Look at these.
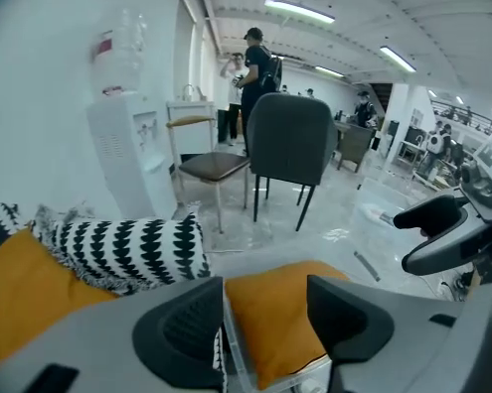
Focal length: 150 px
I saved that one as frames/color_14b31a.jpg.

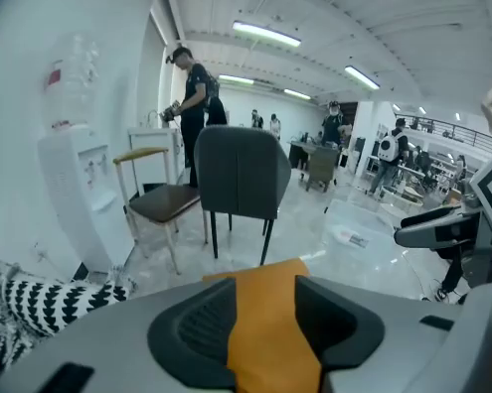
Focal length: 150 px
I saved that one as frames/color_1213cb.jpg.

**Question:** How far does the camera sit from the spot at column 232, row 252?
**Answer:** 1092 mm

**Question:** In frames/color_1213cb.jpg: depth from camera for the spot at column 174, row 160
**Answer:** 1860 mm

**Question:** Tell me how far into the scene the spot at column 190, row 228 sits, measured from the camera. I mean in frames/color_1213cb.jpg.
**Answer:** 1323 mm

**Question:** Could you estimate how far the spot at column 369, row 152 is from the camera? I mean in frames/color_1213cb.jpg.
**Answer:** 3854 mm

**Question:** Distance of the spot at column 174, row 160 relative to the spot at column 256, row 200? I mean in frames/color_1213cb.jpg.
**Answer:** 1606 mm

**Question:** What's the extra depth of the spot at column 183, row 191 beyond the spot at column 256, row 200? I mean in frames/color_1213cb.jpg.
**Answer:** 314 mm

